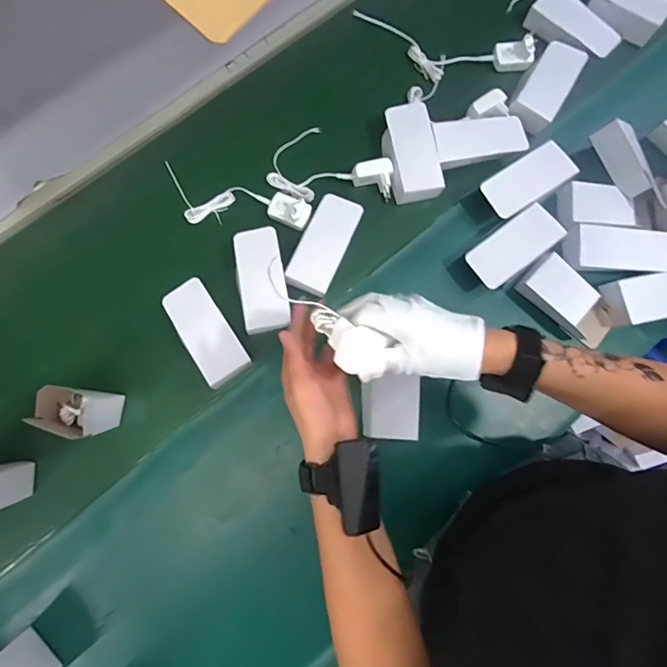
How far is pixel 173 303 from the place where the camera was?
0.594m

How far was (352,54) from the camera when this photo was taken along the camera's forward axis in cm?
68.9

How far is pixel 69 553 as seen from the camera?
59.3cm

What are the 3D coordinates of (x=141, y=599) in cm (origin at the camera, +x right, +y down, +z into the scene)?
(-26.5, 35.9, 62.1)

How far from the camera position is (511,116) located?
2.185 ft

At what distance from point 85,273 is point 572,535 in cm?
73.6

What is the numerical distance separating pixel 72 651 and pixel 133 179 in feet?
2.245

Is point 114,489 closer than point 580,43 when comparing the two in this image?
Yes

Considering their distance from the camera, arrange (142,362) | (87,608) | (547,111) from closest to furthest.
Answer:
(87,608) < (547,111) < (142,362)

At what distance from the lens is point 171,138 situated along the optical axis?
71.6 centimetres

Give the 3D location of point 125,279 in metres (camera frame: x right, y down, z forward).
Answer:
(-0.366, -0.097, 0.740)

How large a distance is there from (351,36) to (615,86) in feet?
1.469

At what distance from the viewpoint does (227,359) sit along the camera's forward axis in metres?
0.595

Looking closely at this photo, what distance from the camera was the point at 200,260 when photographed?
782 millimetres

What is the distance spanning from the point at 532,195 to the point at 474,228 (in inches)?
4.37

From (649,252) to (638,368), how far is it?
372 millimetres

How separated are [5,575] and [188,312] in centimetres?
41.2

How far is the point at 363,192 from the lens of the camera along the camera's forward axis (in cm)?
67.7

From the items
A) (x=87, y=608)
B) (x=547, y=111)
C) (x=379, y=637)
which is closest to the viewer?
(x=379, y=637)

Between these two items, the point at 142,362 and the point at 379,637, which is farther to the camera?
the point at 142,362

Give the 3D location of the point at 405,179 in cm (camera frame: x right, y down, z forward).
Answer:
(10.6, -23.6, 64.8)

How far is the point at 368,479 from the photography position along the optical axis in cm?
36.0
